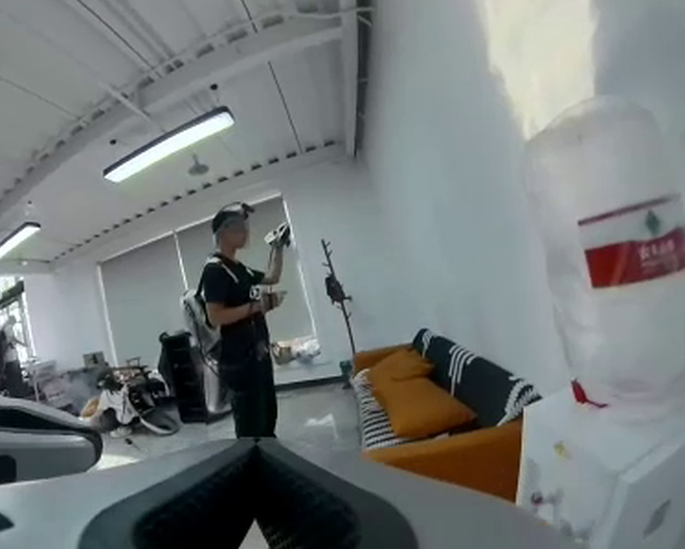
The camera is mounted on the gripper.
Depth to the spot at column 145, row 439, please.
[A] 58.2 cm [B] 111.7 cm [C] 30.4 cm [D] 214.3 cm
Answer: [D]
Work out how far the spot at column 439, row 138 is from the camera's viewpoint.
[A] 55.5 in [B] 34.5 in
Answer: [A]
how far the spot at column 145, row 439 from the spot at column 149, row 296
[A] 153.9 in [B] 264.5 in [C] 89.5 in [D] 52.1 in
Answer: [C]
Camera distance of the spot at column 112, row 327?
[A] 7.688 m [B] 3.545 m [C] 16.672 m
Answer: [B]
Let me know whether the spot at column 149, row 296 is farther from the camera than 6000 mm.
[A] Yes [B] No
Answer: [B]
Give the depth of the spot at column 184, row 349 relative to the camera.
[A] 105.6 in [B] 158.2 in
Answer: [A]
